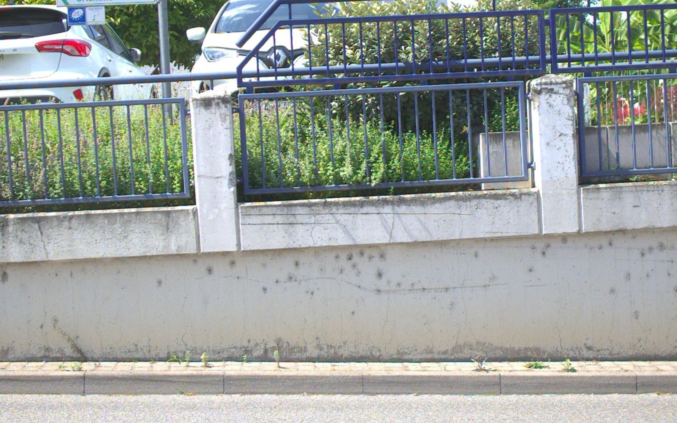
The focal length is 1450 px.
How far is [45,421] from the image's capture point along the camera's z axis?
31.0ft

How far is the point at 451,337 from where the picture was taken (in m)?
11.0

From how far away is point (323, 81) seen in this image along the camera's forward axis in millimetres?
10830

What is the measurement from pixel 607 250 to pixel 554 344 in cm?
81

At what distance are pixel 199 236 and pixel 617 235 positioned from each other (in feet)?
10.2

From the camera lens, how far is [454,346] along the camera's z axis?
1097 cm

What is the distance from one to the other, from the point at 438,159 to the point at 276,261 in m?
1.47

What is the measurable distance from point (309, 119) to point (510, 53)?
203cm

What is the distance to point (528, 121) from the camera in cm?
1133

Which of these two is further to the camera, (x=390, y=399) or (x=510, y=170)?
(x=510, y=170)

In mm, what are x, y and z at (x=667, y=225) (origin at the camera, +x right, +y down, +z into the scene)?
(2464, 108, 10889)

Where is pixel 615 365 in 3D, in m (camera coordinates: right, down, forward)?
(2.09, 1.16, 10.97)

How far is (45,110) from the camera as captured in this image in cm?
1082

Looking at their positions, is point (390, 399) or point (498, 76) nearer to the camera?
point (390, 399)

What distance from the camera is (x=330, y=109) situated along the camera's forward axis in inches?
477

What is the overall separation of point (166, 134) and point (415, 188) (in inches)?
84.6

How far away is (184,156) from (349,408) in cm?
242

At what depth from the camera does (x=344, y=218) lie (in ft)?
35.4

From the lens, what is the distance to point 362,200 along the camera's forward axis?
434 inches

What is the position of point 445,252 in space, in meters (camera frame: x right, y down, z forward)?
(0.80, 0.31, 10.90)
